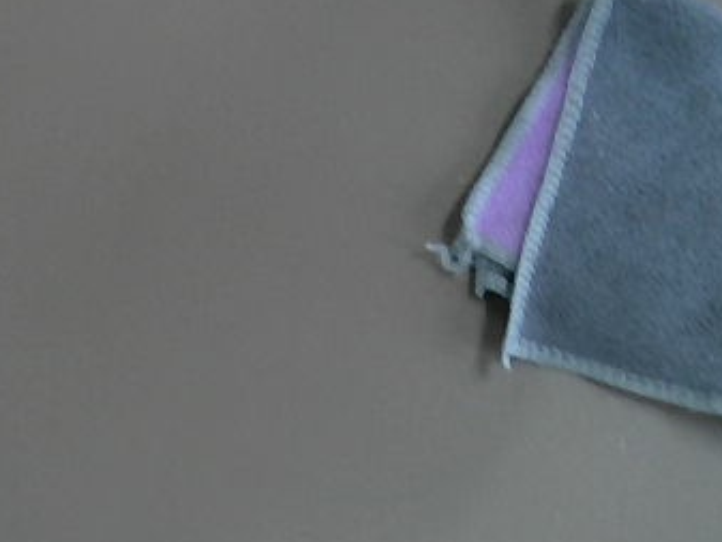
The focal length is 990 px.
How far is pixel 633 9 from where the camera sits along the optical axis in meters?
0.37

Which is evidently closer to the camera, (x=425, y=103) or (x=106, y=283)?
(x=106, y=283)

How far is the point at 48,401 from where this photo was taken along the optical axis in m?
0.32

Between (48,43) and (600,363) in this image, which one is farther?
(48,43)

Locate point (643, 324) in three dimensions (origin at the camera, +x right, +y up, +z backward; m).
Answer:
(0.093, -0.018, -0.335)

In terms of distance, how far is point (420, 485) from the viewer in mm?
323

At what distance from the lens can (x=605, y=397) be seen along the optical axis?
33.3 cm

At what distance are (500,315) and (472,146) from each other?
0.06 metres

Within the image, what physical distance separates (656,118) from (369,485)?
0.530 ft

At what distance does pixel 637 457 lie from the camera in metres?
0.33

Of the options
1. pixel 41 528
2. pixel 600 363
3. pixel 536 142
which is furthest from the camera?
pixel 536 142

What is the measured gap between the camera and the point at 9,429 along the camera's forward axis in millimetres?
318

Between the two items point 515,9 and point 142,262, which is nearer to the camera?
point 142,262

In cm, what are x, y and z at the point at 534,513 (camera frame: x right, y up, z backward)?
(5.7, -7.9, -32.2)

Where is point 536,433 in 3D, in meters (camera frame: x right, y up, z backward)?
(0.058, -0.054, -0.330)

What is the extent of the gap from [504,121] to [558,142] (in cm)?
2.0

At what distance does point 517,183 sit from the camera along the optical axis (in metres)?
0.35

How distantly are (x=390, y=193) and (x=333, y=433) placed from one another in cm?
8.7

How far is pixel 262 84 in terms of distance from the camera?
1.181 feet

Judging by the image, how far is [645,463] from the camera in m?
0.33

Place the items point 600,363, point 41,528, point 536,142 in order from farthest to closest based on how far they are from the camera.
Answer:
point 536,142, point 600,363, point 41,528

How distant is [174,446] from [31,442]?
0.156 feet

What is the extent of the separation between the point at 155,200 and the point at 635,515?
0.19 meters
